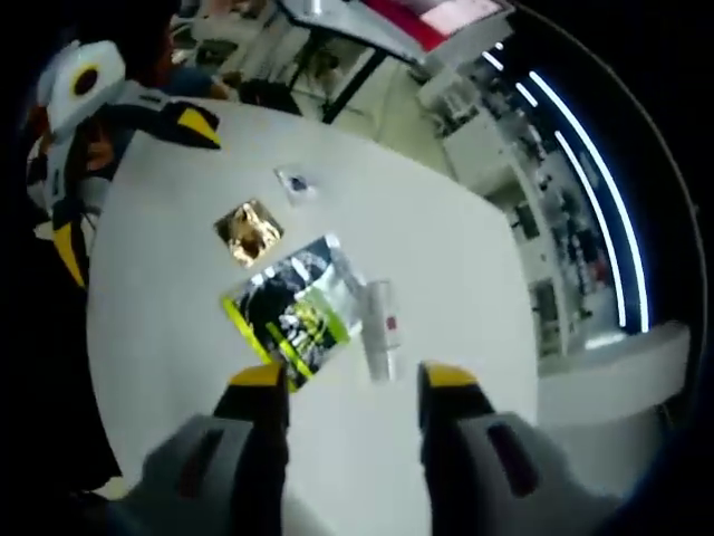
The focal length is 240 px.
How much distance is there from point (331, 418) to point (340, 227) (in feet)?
0.779

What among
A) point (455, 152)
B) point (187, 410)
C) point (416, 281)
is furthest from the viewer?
point (455, 152)

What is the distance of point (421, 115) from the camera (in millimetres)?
2628

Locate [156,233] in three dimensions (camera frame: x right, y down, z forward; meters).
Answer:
(-0.201, -0.031, 0.173)

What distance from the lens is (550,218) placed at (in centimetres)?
342.0

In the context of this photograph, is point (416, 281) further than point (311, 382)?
Yes

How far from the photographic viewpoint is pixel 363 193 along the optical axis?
0.352 metres

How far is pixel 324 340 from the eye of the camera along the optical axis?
0.242 meters

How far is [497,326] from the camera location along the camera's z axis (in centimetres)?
49.3

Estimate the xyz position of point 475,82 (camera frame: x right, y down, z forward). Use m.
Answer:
(2.294, -3.457, 2.953)

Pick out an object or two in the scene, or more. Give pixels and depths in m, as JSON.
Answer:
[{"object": "tube", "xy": [380, 328], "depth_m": 0.259}]

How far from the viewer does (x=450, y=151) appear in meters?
2.489

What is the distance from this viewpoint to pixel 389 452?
0.785 ft

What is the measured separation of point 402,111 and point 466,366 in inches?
111.22

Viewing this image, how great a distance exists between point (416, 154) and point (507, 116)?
298.3cm

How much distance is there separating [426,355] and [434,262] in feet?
0.540

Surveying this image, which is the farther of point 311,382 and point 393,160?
point 393,160

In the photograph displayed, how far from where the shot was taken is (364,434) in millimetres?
232
